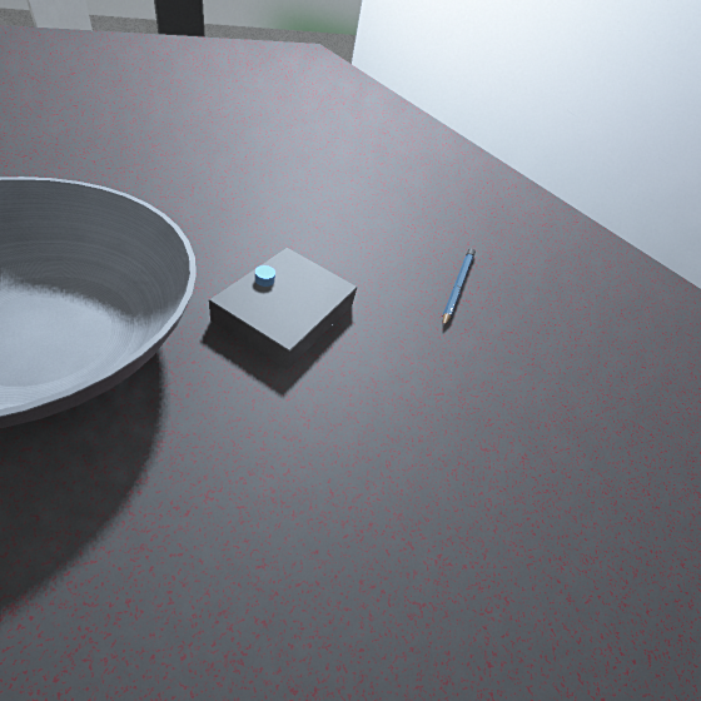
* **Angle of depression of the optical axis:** 48 deg
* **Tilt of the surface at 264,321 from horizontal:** 0 deg
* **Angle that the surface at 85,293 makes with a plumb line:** 84 deg
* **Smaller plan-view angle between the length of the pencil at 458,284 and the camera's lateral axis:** 67 deg
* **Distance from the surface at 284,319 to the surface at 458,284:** 0.16 metres
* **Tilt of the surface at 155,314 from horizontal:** 43 deg
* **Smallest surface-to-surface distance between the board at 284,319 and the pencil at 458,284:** 0.07 metres
